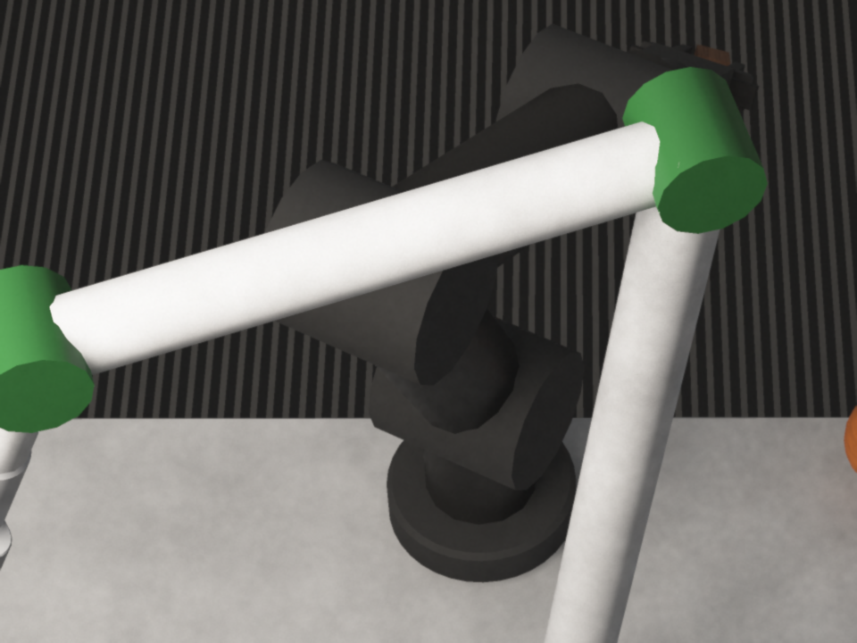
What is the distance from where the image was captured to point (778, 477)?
7.086 feet

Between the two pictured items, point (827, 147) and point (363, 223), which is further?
point (827, 147)

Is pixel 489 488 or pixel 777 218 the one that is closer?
pixel 489 488

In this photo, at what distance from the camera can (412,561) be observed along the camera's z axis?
2.129m

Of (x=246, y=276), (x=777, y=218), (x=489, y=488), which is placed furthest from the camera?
(x=777, y=218)

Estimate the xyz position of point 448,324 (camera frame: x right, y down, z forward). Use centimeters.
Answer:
(1.2, 0.2, 177.8)

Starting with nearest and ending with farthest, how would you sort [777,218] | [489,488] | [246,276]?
[246,276], [489,488], [777,218]

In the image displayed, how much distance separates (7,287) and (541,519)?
75.0 cm

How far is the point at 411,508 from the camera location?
2.114m

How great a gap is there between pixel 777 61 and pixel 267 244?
233.1 cm

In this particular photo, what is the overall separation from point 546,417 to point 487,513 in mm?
107

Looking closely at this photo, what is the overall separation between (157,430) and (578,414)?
1217 millimetres

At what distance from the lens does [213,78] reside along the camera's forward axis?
12.154 feet

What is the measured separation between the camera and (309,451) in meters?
2.191

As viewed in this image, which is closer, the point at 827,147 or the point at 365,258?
the point at 365,258

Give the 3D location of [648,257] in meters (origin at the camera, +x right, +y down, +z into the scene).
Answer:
(0.108, -0.031, 1.484)

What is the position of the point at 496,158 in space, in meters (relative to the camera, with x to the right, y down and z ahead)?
(0.042, -0.100, 1.865)

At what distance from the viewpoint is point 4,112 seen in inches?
145.01

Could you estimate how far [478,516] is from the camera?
6.874 ft

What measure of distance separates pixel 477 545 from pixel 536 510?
5.0cm

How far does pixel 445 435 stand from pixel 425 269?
1.930ft

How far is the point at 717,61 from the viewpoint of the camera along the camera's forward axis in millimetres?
2220

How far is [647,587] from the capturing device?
6.914 feet
